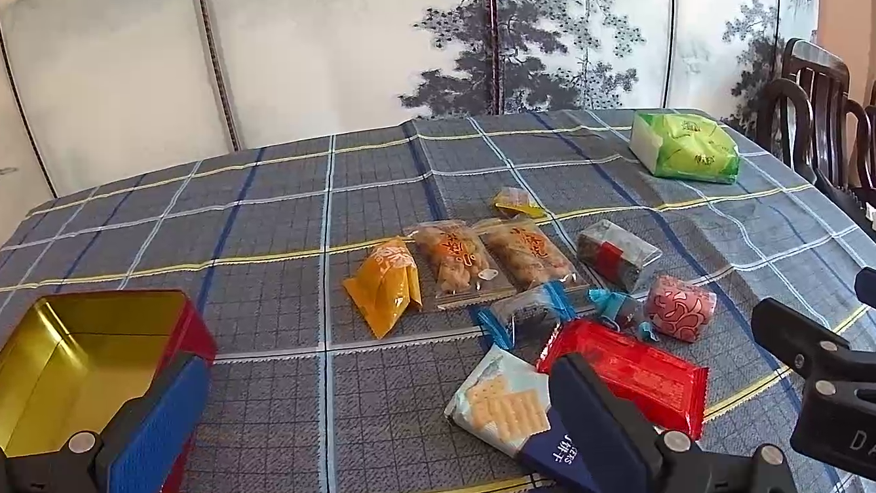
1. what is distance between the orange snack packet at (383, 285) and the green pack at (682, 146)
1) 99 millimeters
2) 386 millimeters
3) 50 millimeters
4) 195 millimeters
2) 386 millimeters
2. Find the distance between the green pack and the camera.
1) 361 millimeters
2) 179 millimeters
1) 361 millimeters
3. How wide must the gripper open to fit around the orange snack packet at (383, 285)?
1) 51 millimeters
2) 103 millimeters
1) 51 millimeters
